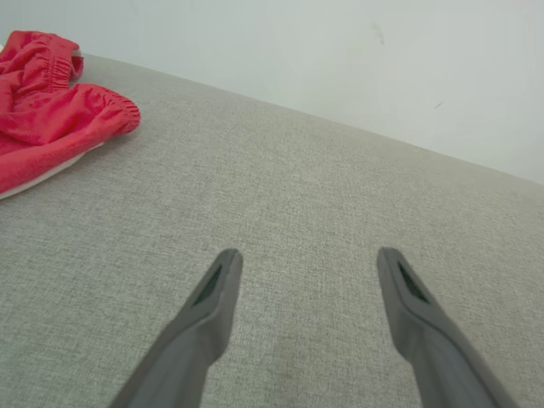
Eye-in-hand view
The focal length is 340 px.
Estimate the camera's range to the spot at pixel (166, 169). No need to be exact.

around 0.24 metres

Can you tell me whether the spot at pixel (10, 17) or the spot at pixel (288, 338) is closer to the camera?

the spot at pixel (288, 338)

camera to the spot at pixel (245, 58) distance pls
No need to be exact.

around 0.64 metres

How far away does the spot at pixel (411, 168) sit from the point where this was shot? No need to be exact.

around 0.34 metres

